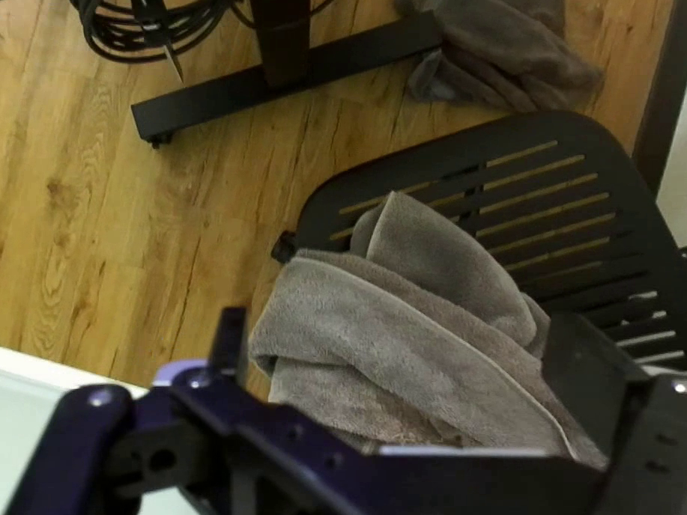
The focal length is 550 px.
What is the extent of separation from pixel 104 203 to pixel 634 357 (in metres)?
0.976

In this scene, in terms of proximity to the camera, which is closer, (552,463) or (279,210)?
(552,463)

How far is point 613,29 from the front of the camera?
1178 millimetres

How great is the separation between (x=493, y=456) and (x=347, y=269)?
18.28 inches

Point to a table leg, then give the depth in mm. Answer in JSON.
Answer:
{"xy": [285, 73], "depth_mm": 1006}

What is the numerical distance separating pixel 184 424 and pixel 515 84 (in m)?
1.161

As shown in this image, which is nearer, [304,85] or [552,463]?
[552,463]

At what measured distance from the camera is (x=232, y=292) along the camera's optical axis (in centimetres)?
112.6

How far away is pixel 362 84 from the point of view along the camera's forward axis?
114.3 centimetres

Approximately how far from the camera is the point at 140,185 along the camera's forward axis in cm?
111.8

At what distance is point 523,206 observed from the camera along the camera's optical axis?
66.7 cm

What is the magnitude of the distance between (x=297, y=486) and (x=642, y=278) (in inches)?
26.94

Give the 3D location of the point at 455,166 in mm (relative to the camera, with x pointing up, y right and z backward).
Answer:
(104, 127, -642)

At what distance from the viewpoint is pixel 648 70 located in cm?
118.1

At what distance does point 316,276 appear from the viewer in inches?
21.88

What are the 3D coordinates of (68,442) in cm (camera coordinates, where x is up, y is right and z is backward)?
(-3.1, -4.7, -9.0)

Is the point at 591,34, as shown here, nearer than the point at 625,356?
No

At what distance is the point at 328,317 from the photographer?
1.712ft
